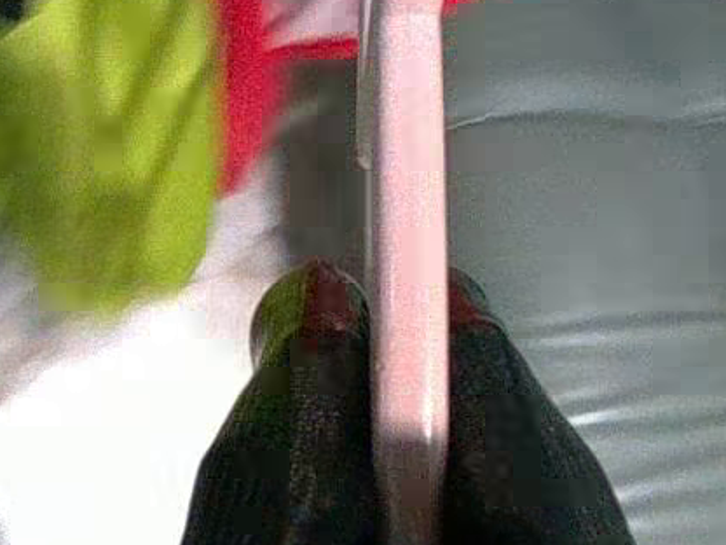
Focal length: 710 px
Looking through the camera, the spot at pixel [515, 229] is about 477 mm away.
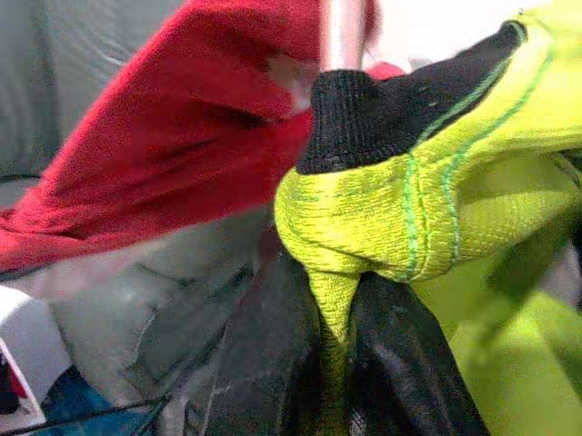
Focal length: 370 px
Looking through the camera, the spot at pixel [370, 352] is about 62 mm away.
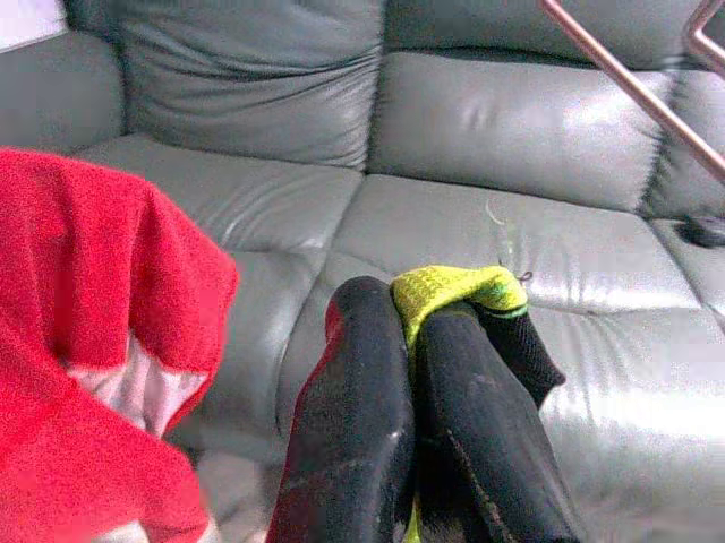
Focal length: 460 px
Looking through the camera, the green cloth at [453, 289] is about 82 mm away.
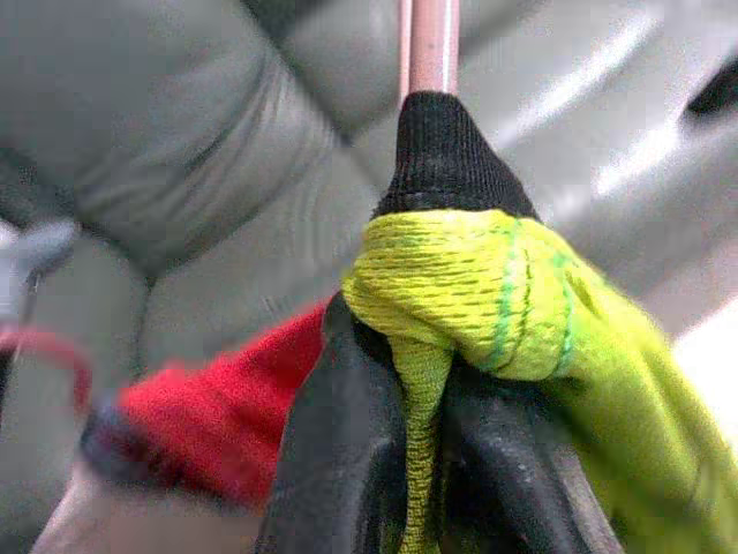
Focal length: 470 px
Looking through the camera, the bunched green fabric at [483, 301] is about 57 mm away.
